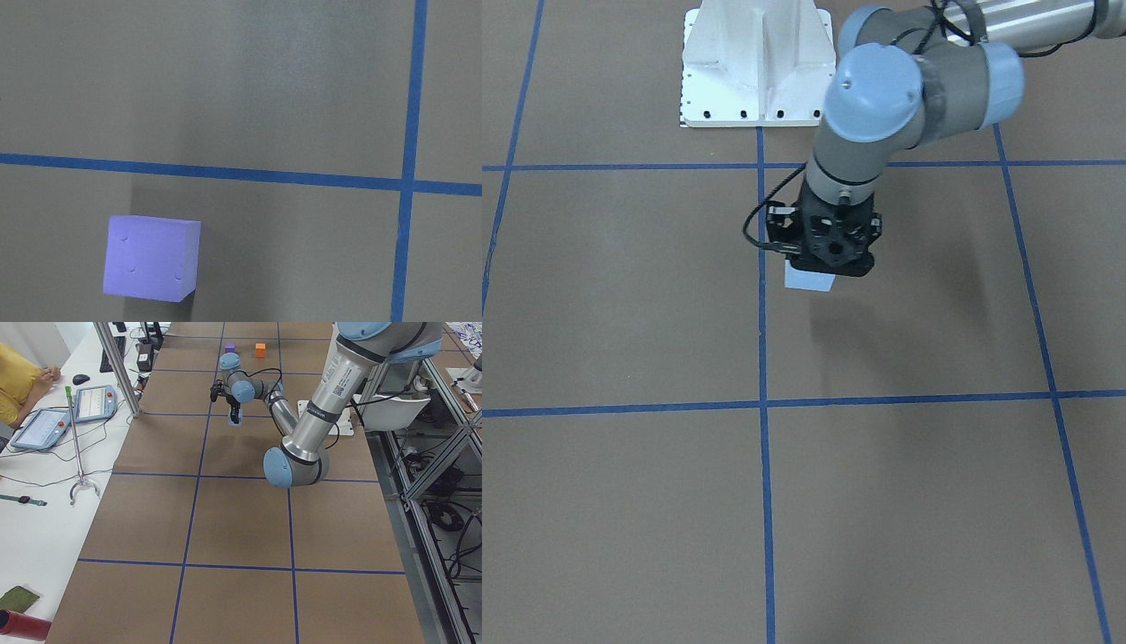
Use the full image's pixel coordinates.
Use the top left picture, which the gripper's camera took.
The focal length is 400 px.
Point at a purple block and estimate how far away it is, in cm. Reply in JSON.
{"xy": [150, 259], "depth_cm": 30.2}
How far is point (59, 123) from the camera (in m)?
0.377
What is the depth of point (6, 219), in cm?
38.2
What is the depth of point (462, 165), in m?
0.331
